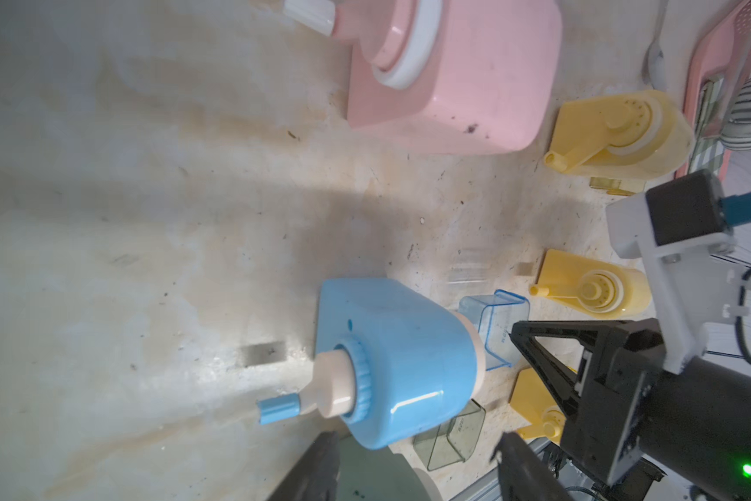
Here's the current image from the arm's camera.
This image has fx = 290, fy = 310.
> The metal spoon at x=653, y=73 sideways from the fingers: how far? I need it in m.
0.267 metres to the right
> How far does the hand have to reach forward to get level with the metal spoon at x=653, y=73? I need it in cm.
30.7 centimetres
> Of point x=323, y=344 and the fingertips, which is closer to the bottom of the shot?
the fingertips
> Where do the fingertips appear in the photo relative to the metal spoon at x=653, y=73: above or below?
below
